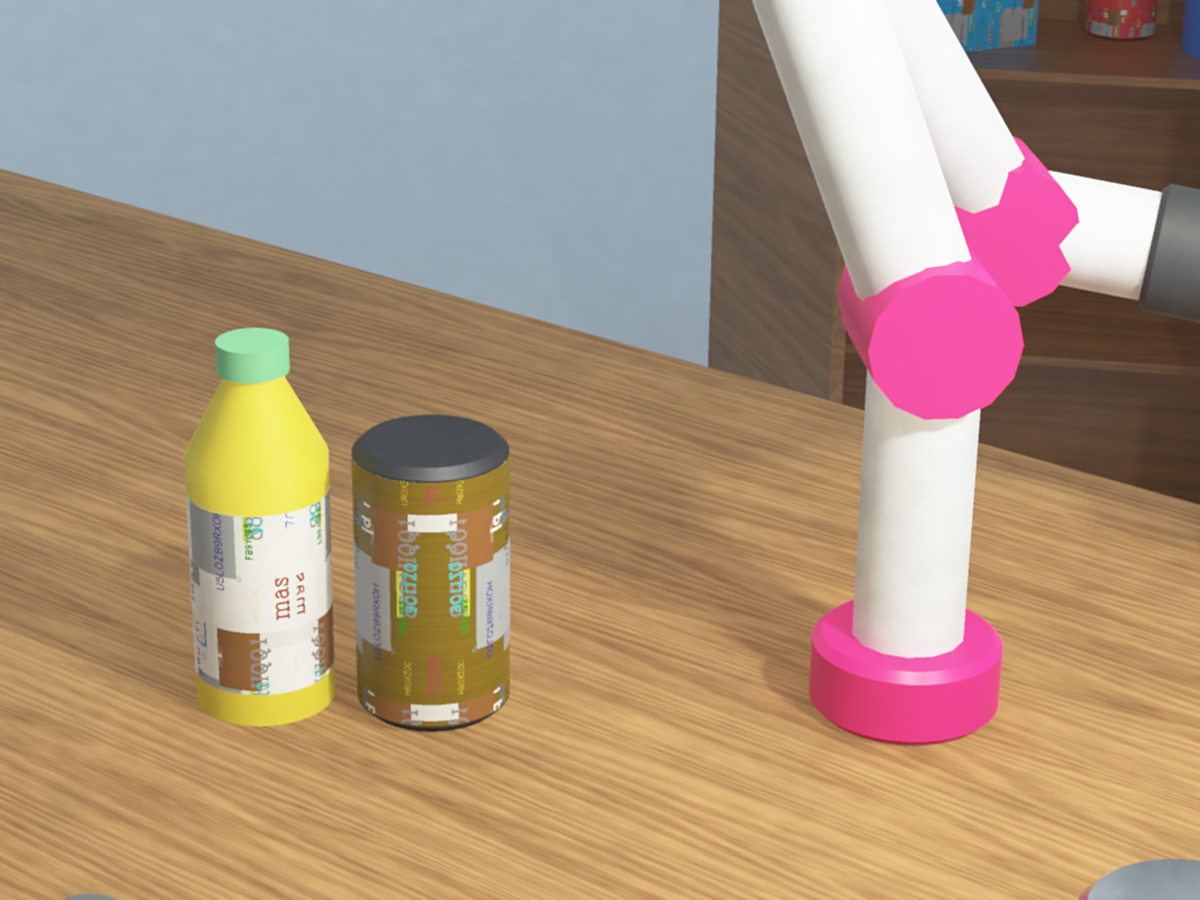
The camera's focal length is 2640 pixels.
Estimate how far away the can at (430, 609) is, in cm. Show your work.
Real span: about 13.4 cm
Edges: (430, 415), (430, 731)
Span in pixels = 731 - 415 = 316 px
Distance = focal length * real span / span in pixels = 2640 * 13.4 / 316 = 111.9 cm
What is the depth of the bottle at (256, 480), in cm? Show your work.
Real span: about 17.0 cm
Edges: (250, 328), (268, 725)
Span in pixels = sqrt((268 - 250)^2 + (725 - 328)^2) = 397 px
Distance = focal length * real span / span in pixels = 2640 * 17.0 / 397 = 113.0 cm
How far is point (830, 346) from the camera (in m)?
2.517
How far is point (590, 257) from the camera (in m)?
4.042
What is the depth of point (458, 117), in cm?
475.4
